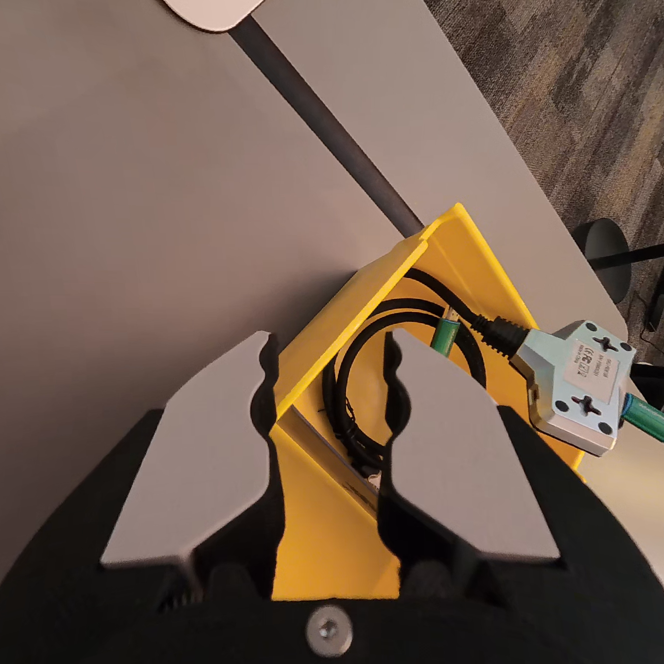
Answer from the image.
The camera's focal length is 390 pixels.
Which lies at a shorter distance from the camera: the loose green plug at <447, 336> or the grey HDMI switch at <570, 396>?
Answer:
Should be the grey HDMI switch.
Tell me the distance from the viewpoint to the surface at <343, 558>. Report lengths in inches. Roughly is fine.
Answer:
Somewhere near 11 inches.
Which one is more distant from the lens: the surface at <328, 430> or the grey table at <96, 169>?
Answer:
Probably the surface at <328, 430>.
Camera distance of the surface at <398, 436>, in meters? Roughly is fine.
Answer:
Its depth is about 0.08 meters.
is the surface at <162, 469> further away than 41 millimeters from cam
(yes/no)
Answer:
yes
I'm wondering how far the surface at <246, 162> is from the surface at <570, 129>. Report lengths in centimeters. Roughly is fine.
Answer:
Just about 197 centimeters.
